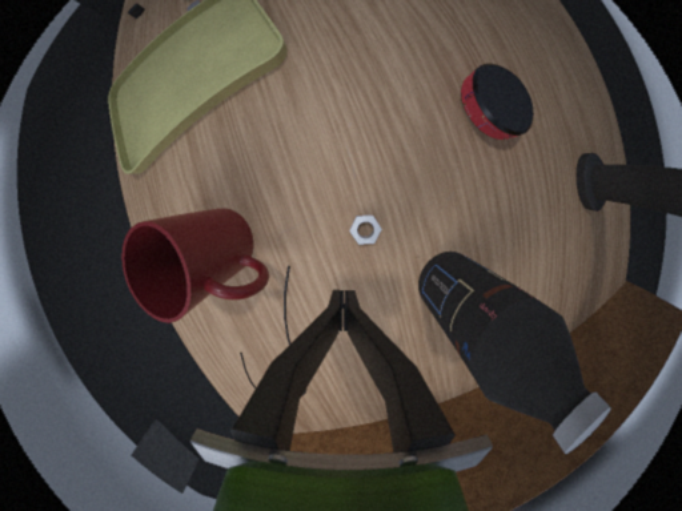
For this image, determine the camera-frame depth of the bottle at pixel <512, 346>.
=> About 9.0 centimetres
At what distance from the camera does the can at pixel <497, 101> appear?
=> About 15.5 centimetres
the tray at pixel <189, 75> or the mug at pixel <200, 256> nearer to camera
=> The mug
